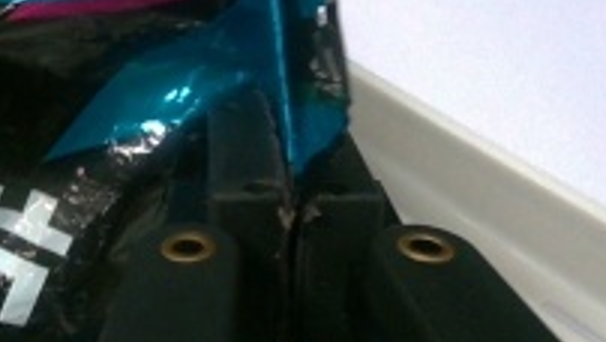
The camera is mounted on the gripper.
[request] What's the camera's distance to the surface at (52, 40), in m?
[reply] 0.098 meters
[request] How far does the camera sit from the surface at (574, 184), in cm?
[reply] 25.0 centimeters
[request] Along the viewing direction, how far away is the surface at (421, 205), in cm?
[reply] 23.9 centimeters
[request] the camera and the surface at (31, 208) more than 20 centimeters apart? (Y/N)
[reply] N
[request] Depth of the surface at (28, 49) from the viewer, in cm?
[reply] 9.6 centimeters
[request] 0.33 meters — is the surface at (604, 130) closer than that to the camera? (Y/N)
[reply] Y
